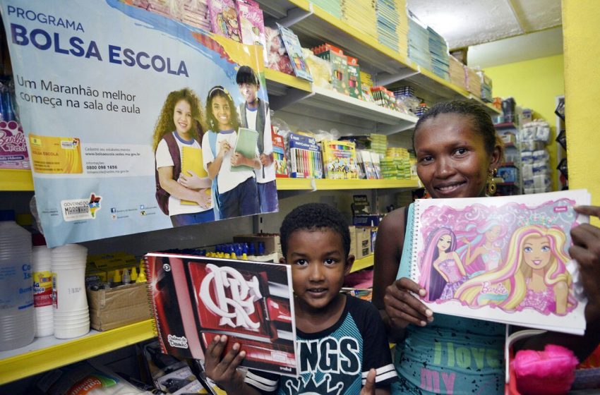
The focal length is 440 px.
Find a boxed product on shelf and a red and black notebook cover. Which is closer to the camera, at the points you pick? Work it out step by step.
Boxed product on shelf: pixel (118, 306), depth ≈ 98.2 cm
Red and black notebook cover: pixel (224, 308), depth ≈ 77.2 cm
Depths: 77.2 < 98.2
Answer: red and black notebook cover
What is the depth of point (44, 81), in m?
0.857
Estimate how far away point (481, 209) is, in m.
0.808
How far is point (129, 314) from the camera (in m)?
1.002
